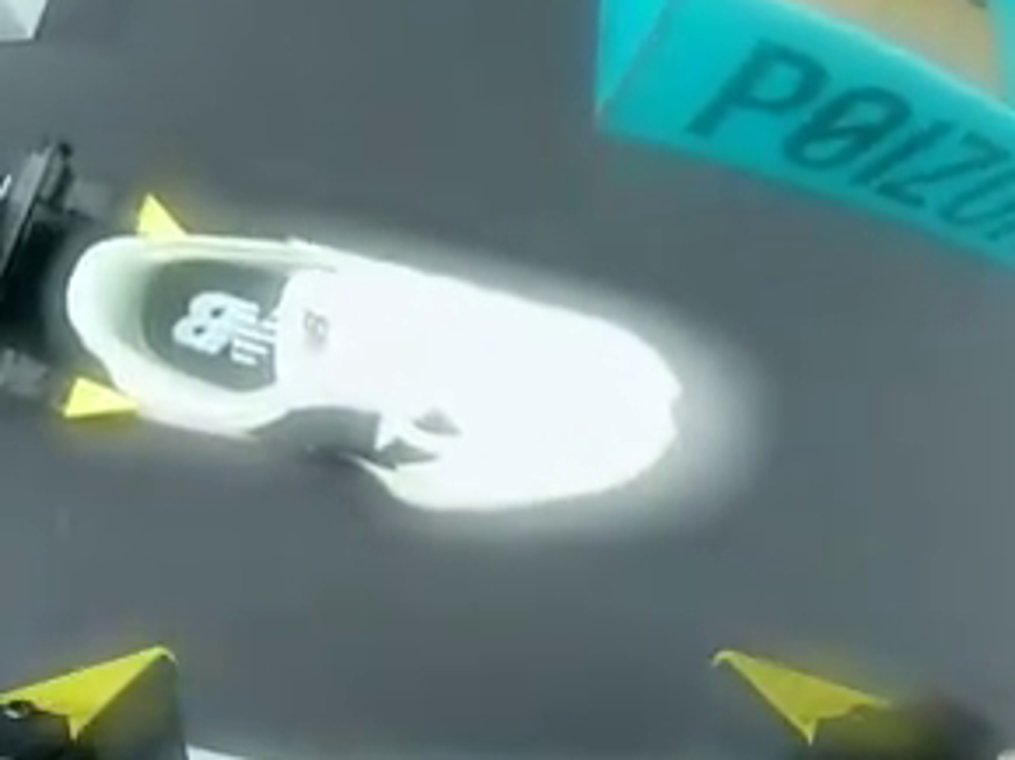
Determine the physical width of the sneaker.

8.9 cm.

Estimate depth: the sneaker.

31.1 cm.

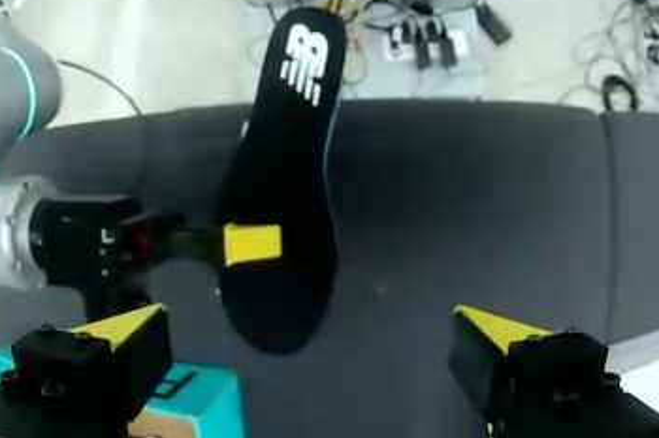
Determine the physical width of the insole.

7.2 cm.

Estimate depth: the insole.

27.8 cm.

